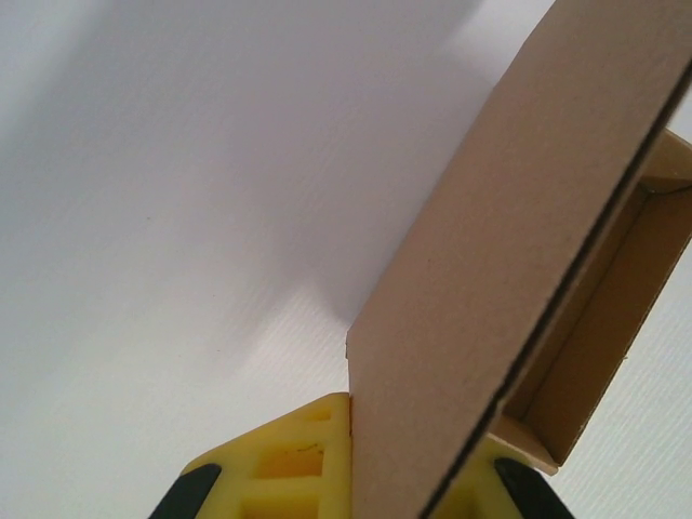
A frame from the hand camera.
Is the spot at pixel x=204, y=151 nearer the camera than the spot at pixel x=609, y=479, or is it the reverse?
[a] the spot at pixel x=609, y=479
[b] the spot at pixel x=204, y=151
[b]
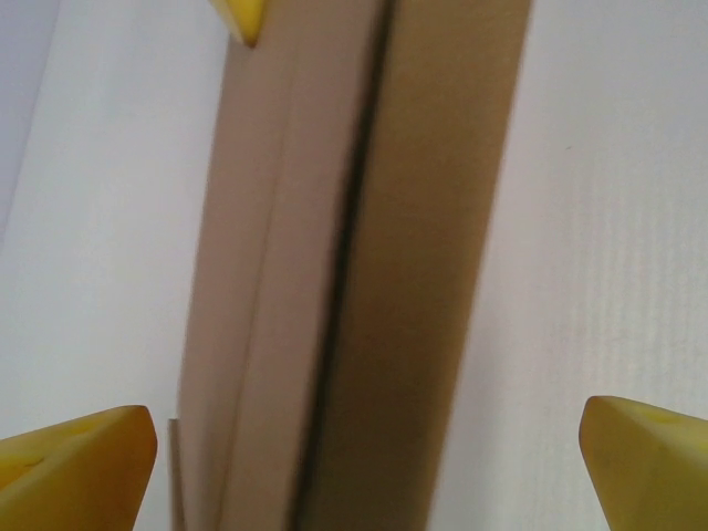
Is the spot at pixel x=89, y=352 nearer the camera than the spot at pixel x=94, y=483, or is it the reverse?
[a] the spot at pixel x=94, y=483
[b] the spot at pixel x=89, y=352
[a]
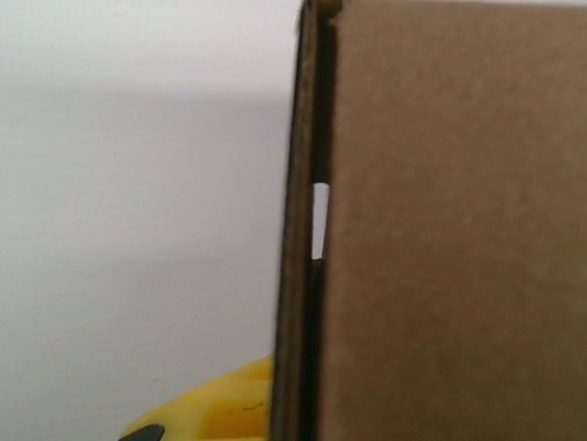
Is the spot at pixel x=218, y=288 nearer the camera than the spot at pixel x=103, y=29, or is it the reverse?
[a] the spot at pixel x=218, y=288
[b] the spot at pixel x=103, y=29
[a]
